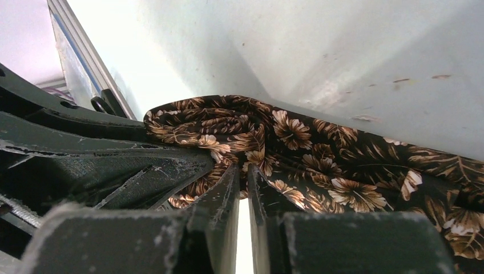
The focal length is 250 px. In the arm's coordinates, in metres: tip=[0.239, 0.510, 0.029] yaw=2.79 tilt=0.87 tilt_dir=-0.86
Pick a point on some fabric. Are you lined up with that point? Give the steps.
Fabric: at (342, 169)
Where the gripper would land if it went straight down: (262, 155)
Error right in the picture ≈ 0.054 m
Error up in the picture ≈ 0.020 m, after correcting for the viewing angle (in raw pixels, the point is below the landing spot)
Picture right, in the arm's axes = (cos(yaw), sin(yaw)) = (cos(2.79), sin(2.79)) = (-0.939, 0.344)
Picture up, in the arm's axes = (-sin(yaw), cos(yaw)) = (-0.344, -0.939)
Move = error right · picture right + error up · picture up = 0.054 · (-0.939, 0.344) + 0.020 · (-0.344, -0.939) = (-0.058, 0.000) m
Target = tip + move = (0.239, 0.510) + (-0.058, 0.000) = (0.181, 0.510) m
Distance to move = √((-0.058)² + 0.000²) = 0.058 m
Lined up (within 0.02 m)? 0.058 ≥ 0.02, so no
